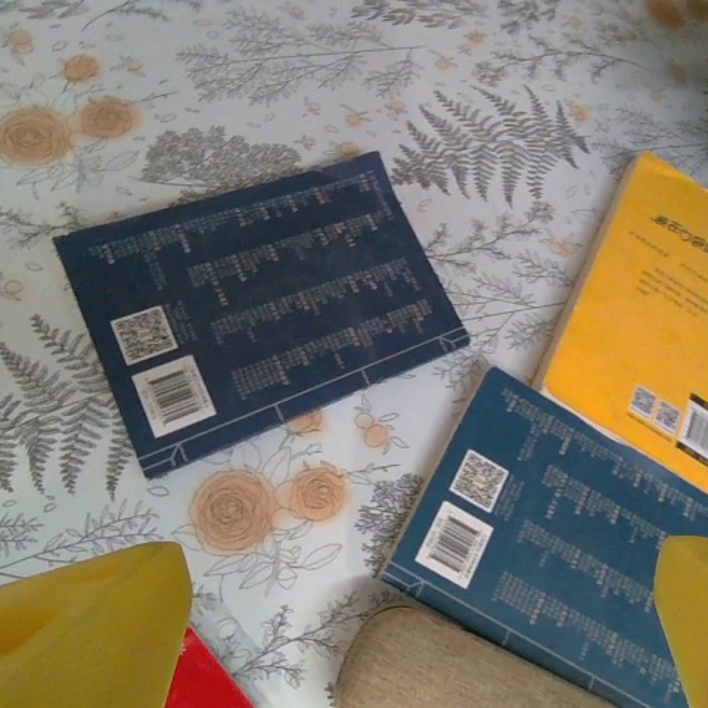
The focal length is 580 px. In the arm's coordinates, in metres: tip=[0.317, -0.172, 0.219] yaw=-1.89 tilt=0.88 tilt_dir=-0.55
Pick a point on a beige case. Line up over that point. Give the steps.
Beige case: pixel (410, 657)
Spot straight below the gripper: (314, 584)
Error right in the picture ≈ 0.039 m
Error up in the picture ≈ -0.030 m
Picture right, in the arm's axes = (cos(yaw), sin(yaw)) = (cos(-1.89), sin(-1.89)) = (-0.314, -0.949)
Picture up, in the arm's axes = (-sin(yaw), cos(yaw)) = (0.949, -0.314)
Move = error right × picture right + error up × picture up = 0.039 × (-0.314, -0.949) + (-0.030) × (0.949, -0.314) = (-0.041, -0.028) m
Target = tip + move = (0.317, -0.172) + (-0.041, -0.028) = (0.276, -0.200) m
Distance to move = √((-0.041)² + (-0.028)²) = 0.050 m
Lined up to begin with (within 0.02 m)? 0.050 ≥ 0.02, so no
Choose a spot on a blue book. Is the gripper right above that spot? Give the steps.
Blue book: pixel (242, 309)
Spot straight below the gripper: (314, 584)
Error right in the picture ≈ -0.047 m
Error up in the picture ≈ 0.135 m
Picture right, in the arm's axes = (cos(yaw), sin(yaw)) = (cos(-1.89), sin(-1.89)) = (-0.314, -0.949)
Picture up, in the arm's axes = (-sin(yaw), cos(yaw)) = (0.949, -0.314)
Move = error right × picture right + error up × picture up = -0.047 × (-0.314, -0.949) + 0.135 × (0.949, -0.314) = (0.143, 0.002) m
Target = tip + move = (0.317, -0.172) + (0.143, 0.002) = (0.460, -0.170) m
Distance to move = √(0.143² + 0.002²) = 0.143 m
Lined up (within 0.02 m)? 0.143 ≥ 0.02, so no
